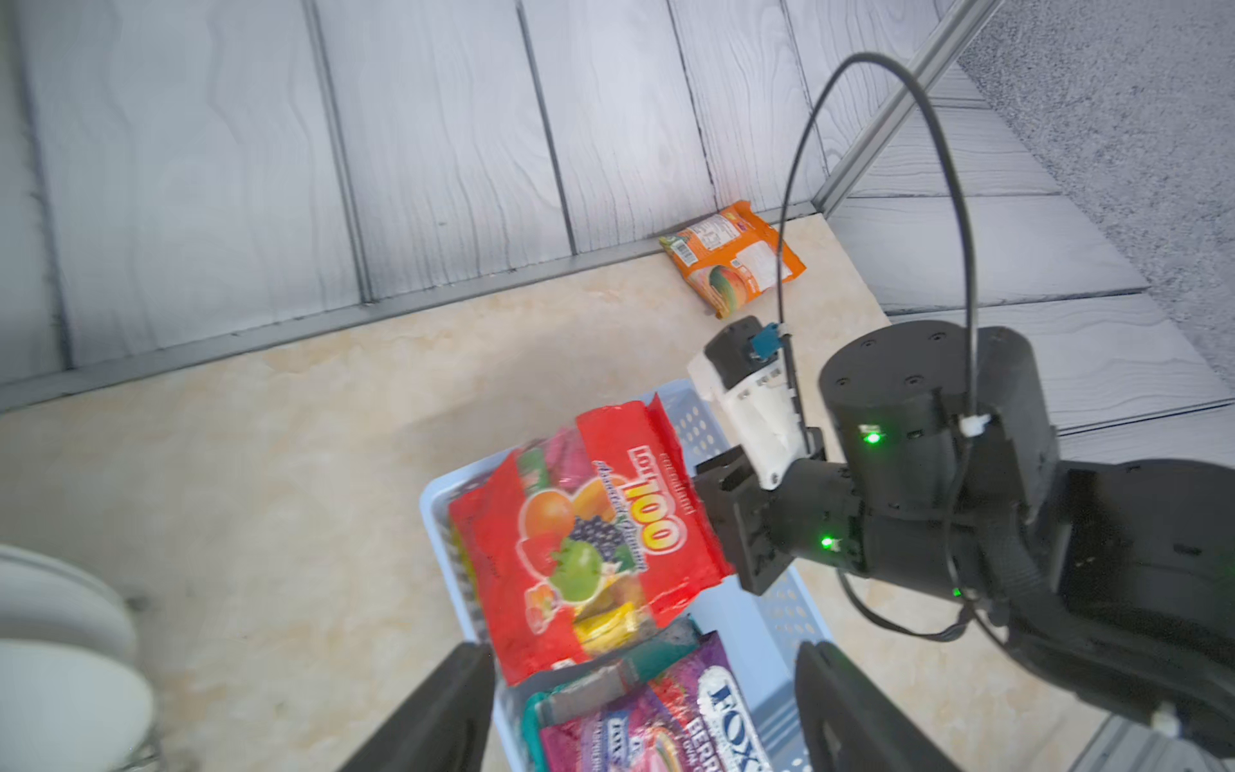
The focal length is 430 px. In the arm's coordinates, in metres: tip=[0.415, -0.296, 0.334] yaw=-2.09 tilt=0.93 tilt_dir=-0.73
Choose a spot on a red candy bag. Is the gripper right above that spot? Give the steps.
Red candy bag: at (589, 542)
Where the gripper would land: (545, 631)
Error right in the picture ≈ 0.026 m
Error up in the picture ≈ 0.052 m
Picture right, in the arm's axes = (cos(yaw), sin(yaw)) = (cos(-2.09), sin(-2.09)) = (-0.496, -0.868)
Picture up, in the arm's axes = (-sin(yaw), cos(yaw)) = (0.868, -0.496)
Move = error right × picture right + error up × picture up = 0.026 × (-0.496, -0.868) + 0.052 × (0.868, -0.496) = (0.032, -0.048) m
New position = tip + move = (0.415, -0.296) + (0.032, -0.048) = (0.447, -0.344) m
Distance to move = √(0.032² + (-0.048)²) = 0.058 m
Lined up (within 0.02 m)? 0.058 ≥ 0.02, so no
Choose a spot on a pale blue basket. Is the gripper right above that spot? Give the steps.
Pale blue basket: at (765, 625)
Where the gripper would land: (545, 631)
Error right in the picture ≈ 0.219 m
Error up in the picture ≈ 0.002 m
Picture right, in the arm's axes = (cos(yaw), sin(yaw)) = (cos(-2.09), sin(-2.09)) = (-0.496, -0.868)
Picture up, in the arm's axes = (-sin(yaw), cos(yaw)) = (0.868, -0.496)
Move = error right × picture right + error up × picture up = 0.219 × (-0.496, -0.868) + 0.002 × (0.868, -0.496) = (-0.107, -0.191) m
New position = tip + move = (0.415, -0.296) + (-0.107, -0.191) = (0.308, -0.487) m
Distance to move = √((-0.107)² + (-0.191)²) = 0.219 m
Lined up (within 0.02 m)? 0.219 ≥ 0.02, so no
